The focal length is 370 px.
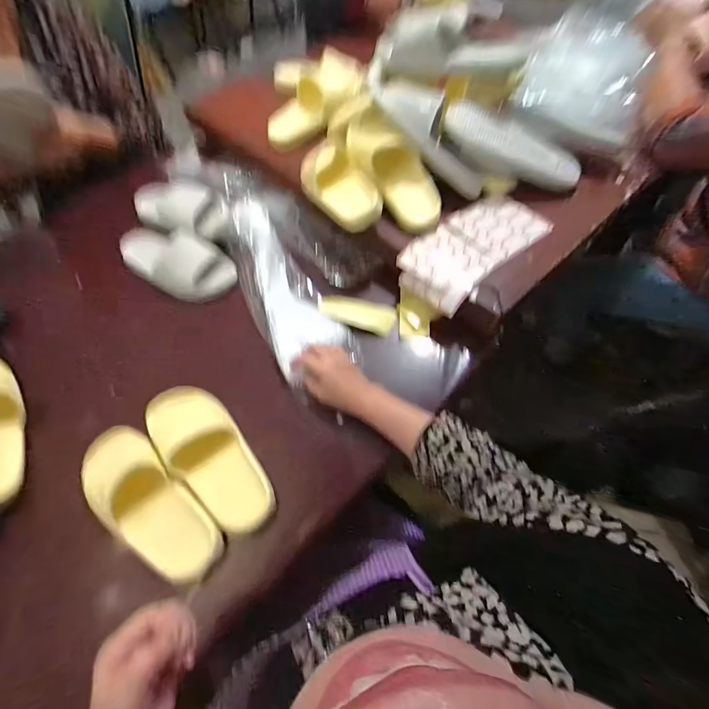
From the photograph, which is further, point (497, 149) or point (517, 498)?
point (497, 149)

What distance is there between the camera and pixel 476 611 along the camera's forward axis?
0.715 ft

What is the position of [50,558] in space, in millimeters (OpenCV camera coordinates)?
(-436, 293, 528)

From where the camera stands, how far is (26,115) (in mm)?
759

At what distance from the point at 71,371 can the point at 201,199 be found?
0.404m

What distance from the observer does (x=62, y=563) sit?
53.0 centimetres

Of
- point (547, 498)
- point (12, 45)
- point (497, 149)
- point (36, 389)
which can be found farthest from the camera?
point (12, 45)

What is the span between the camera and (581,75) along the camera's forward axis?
3.095 ft

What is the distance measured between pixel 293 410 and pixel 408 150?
51.3cm

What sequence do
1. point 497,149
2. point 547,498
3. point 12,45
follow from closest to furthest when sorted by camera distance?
point 547,498, point 497,149, point 12,45

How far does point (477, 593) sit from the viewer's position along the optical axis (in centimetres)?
23.1

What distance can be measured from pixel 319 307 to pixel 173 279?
11.19 inches

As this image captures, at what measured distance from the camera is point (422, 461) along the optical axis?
0.478 m

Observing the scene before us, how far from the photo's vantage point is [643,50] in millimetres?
870

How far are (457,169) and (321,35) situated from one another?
864mm

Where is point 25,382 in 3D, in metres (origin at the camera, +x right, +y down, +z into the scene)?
(-0.546, 0.047, 0.610)

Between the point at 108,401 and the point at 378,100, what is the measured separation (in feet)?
2.322

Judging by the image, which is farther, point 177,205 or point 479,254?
point 177,205

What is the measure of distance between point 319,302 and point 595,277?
106.1 cm

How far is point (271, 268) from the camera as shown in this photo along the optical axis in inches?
27.86

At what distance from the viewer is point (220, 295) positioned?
0.743 m

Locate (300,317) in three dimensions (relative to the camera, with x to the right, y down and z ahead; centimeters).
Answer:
(-9.4, -6.5, 64.8)

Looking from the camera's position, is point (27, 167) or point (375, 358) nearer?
point (375, 358)
